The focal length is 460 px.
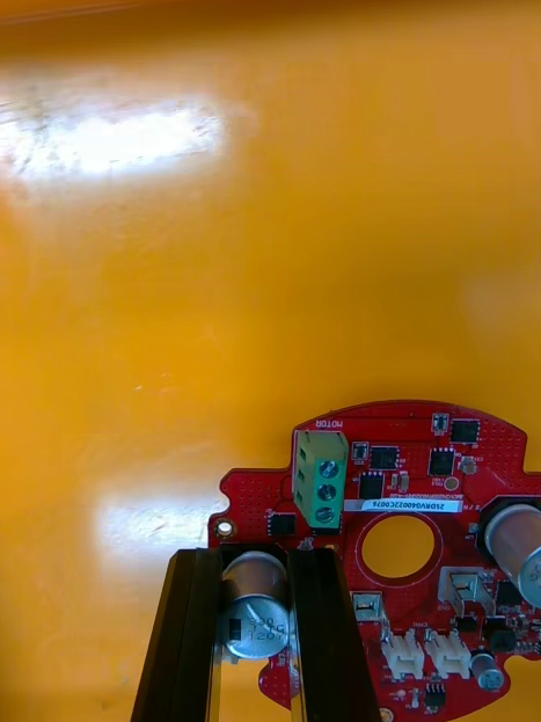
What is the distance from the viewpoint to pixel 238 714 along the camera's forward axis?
0.587 feet

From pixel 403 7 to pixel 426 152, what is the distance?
0.034 metres

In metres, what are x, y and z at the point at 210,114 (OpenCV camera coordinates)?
(-0.015, -0.063, 0.113)

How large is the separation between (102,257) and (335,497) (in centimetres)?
8.8

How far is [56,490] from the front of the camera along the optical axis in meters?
0.148

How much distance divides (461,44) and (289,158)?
0.162ft

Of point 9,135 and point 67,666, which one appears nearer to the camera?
point 9,135

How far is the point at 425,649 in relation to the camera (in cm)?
11.9

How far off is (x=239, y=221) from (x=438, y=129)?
5.6cm

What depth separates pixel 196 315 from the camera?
130 millimetres

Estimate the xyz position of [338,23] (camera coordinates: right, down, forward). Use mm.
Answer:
(17, -82, 107)

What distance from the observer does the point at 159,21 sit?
0.349ft

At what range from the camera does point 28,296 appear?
0.127 meters

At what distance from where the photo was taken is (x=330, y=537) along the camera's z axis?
11.5cm

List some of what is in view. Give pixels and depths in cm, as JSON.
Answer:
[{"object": "silver cylinder", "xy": [254, 614], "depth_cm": 9.6}]

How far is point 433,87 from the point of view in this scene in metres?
0.112

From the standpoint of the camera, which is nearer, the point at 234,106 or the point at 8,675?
the point at 234,106

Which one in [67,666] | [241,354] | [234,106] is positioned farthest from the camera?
[67,666]
